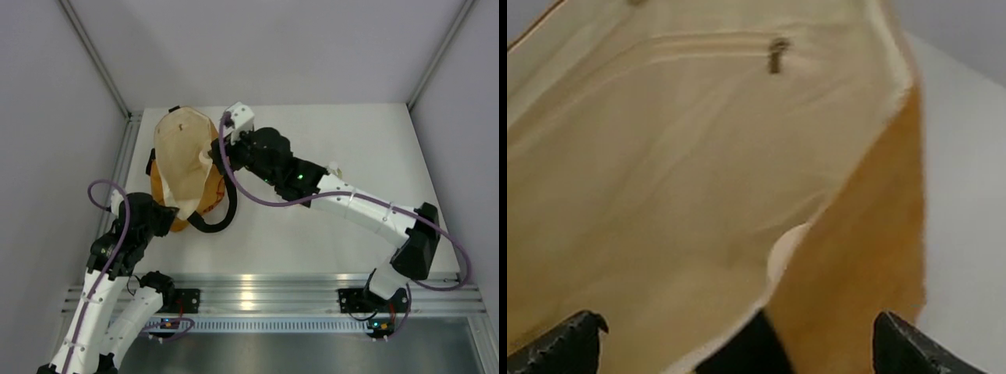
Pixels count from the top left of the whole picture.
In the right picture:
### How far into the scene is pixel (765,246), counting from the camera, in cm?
50 cm

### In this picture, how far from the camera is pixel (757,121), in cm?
41 cm

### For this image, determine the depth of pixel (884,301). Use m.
0.35 m

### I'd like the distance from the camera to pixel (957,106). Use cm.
63 cm

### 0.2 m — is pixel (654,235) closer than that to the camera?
no

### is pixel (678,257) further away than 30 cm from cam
yes

